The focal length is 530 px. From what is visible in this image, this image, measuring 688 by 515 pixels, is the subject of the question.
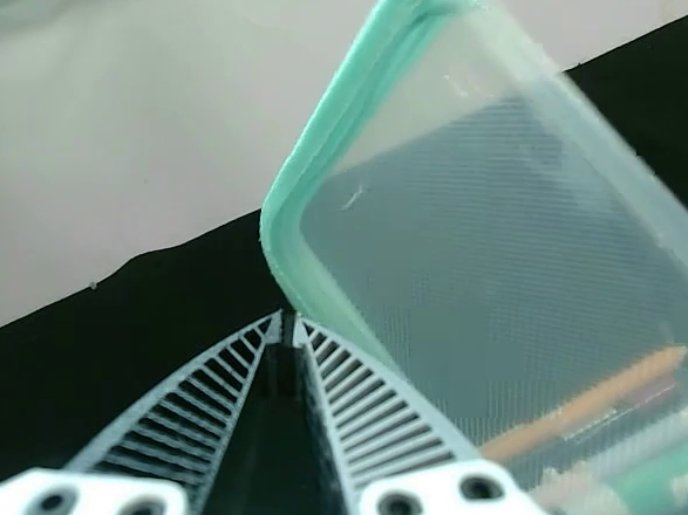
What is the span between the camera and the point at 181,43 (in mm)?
367

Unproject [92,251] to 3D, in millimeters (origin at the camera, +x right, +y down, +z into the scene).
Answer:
(-179, -5, 373)

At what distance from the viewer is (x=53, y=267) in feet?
1.205

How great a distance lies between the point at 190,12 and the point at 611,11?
35.3cm

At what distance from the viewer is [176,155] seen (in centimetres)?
38.9

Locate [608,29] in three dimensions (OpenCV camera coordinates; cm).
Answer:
(22.8, -19.6, 46.4)

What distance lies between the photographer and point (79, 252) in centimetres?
37.2

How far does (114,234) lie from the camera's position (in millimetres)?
377

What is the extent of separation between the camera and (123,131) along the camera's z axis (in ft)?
1.251

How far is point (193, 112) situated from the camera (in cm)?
38.9

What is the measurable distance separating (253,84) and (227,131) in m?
0.040

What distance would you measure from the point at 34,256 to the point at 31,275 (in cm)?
1.3

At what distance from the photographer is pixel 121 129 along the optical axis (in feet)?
1.248

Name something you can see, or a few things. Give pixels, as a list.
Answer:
- pencil [583, 407]
- pouch [489, 238]
- green-and-white pen [635, 483]

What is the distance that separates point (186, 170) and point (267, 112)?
0.246ft
